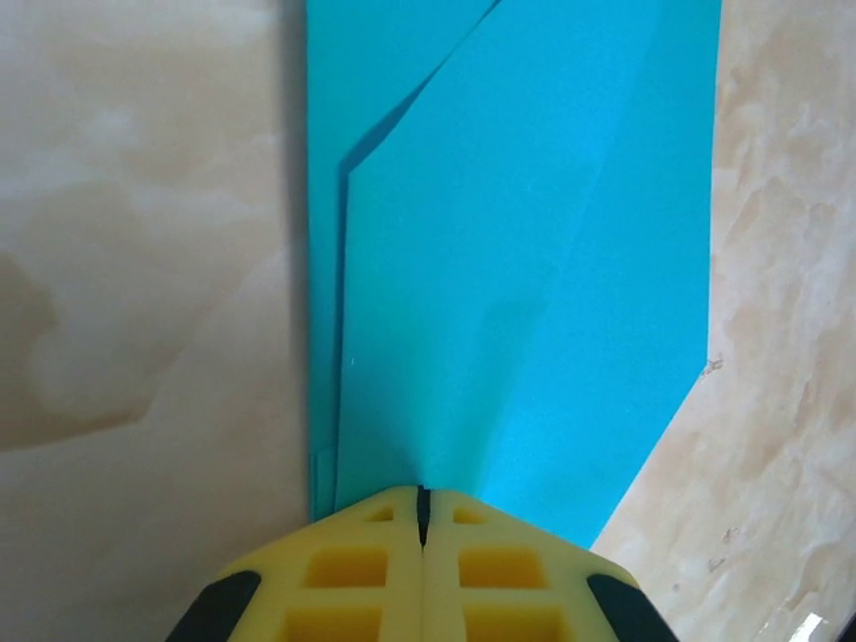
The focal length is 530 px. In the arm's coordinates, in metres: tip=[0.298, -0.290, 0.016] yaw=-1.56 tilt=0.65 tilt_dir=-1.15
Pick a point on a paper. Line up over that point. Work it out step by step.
Paper: pixel (535, 266)
Going straight down, the gripper lands at: (414, 509)
Error right in the image ≈ 0.024 m
Error up in the image ≈ 0.043 m
Image right, in the arm's axes = (cos(yaw), sin(yaw)) = (cos(-1.56), sin(-1.56)) = (0.011, -1.000)
Image up, in the arm's axes = (-sin(yaw), cos(yaw)) = (1.000, 0.011)
Move = error right × image right + error up × image up = 0.024 × (0.011, -1.000) + 0.043 × (1.000, 0.011) = (0.043, -0.024) m
New position = tip + move = (0.298, -0.290) + (0.043, -0.024) = (0.341, -0.314) m
Length of the move = √(0.043² + (-0.024)²) = 0.049 m
Already lined up (within 0.02 m)? 0.049 ≥ 0.02, so no
